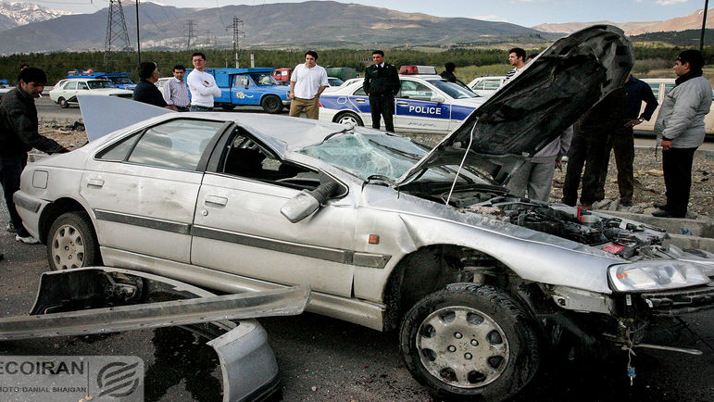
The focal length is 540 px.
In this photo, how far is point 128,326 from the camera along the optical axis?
2.89m

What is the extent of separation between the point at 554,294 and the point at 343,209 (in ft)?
3.94

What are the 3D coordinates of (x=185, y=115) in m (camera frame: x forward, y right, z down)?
(3.97, -1.26, -0.63)

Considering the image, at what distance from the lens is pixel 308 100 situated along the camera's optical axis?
8750 mm

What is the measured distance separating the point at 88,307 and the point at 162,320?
1004mm

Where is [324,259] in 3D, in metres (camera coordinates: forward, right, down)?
(3.11, -0.19, 0.34)

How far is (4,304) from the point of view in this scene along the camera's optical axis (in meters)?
3.95

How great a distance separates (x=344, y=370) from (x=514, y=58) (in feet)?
16.4

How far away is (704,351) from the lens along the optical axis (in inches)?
133

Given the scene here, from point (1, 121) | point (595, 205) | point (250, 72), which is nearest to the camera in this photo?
point (1, 121)

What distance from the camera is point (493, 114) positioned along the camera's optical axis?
3.21 metres

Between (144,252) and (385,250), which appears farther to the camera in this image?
(144,252)

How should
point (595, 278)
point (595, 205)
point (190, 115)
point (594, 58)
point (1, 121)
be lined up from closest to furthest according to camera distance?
point (595, 278) < point (594, 58) < point (190, 115) < point (1, 121) < point (595, 205)

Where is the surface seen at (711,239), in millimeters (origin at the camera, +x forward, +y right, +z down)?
(4830, 3165, 343)

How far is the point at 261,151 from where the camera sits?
3.91 m

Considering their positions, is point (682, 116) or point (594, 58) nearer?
point (594, 58)

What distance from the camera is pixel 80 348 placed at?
10.8 ft

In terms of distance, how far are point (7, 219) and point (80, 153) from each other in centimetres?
301

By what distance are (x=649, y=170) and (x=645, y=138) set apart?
5.18m

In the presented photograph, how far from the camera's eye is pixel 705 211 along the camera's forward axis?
6.44 metres

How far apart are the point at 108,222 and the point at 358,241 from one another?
1944mm

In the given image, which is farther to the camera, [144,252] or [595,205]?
[595,205]

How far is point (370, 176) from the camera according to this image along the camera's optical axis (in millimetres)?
3315
